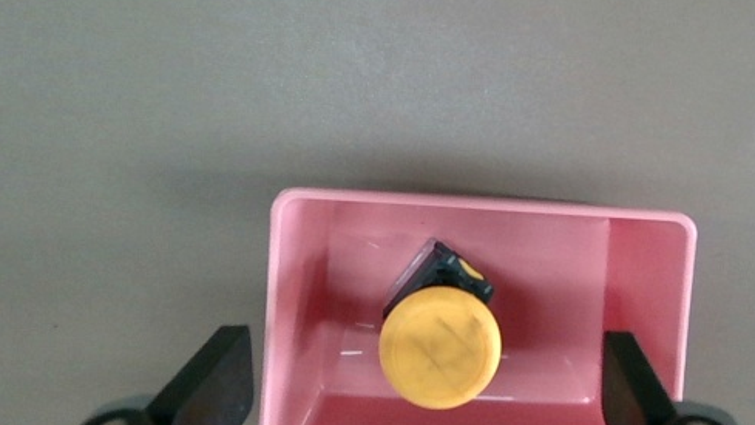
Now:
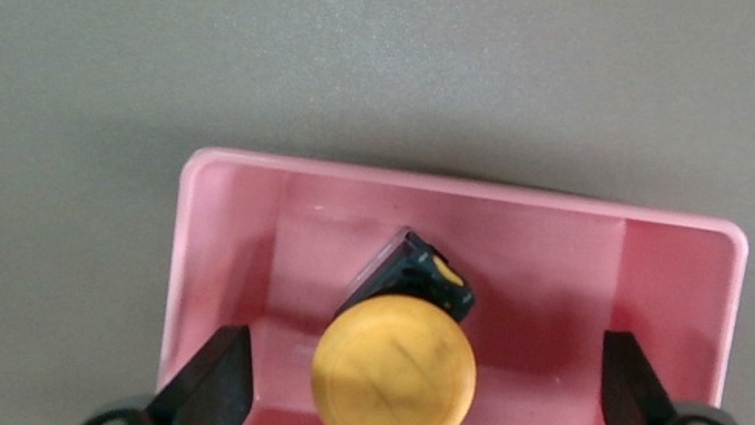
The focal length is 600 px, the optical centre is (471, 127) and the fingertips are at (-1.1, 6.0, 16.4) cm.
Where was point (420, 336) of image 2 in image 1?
[458, 315]
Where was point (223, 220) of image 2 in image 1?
[296, 242]
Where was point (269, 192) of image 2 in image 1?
[323, 218]
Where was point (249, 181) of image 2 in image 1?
[310, 211]
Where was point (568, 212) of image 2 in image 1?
[563, 216]
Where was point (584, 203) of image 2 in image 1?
[574, 207]
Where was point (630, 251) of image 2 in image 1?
[614, 243]
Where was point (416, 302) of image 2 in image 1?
[452, 290]
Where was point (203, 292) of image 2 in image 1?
[288, 297]
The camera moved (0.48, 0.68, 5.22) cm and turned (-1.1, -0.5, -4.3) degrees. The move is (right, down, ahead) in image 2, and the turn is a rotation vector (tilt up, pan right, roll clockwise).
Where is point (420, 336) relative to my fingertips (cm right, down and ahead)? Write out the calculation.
Match in image 1: (458, 315)
Lens distortion: small
With the camera's turn undone = (458, 315) rotated by (1.1, 0.5, 4.3) degrees = (450, 301)
Parallax in y = 301 − 336 = -35 px
Pixels from centre = 301 − 127 = 174 px
Depth = (focal length × move down − pixels from centre × move ahead) ÷ parallax = (600 × 0.68 − 174 × 5.22) ÷ (-35) = (408 − 908.28) ÷ (-35) = -500.28 ÷ (-35) = 14.3 cm
Right of the camera = (x − centre x) × depth ÷ focal length = (420 − 471) × 14.3 ÷ 600 = -1.2 cm
Down from the camera = (y − centre y) × depth ÷ focal length = (336 − 127) × 14.3 ÷ 600 = 5.0 cm
From the fingertips = (right, down, depth) − fingertips = (-1.2, 5.0, 14.3) − (-1.1, 6.0, 16.4) = (-0.1, -1.0, -2.1) cm
Would the fingertips close on that exact spot? maybe
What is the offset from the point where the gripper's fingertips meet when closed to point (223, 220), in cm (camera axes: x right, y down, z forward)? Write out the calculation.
Match in image 1: (296, 242)
Lens distortion: small
With the camera's turn undone = (296, 242) rotated by (1.1, 0.5, 4.3) degrees = (295, 217)
Parallax in x = 295 − 223 = 72 px
Pixels from centre = 295 − 471 = -176 px
Depth = (focal length × move right − pixels from centre × move ahead) ÷ parallax = (600 × 0.48 − (-176) × 5.22) ÷ 72 = (288 − (-918.72)) ÷ 72 = 1206.72 ÷ 72 = 16.8 cm
Right of the camera = (x − centre x) × depth ÷ focal length = (223 − 471) × 16.8 ÷ 600 = -6.9 cm
Down from the camera = (y − centre y) × depth ÷ focal length = (220 − 127) × 16.8 ÷ 600 = 2.6 cm
From the fingertips = (right, down, depth) − fingertips = (-6.9, 2.6, 16.8) − (-1.1, 6.0, 16.4) = (-5.8, -3.4, 0.4) cm
Would the fingertips close on that exact spot? no
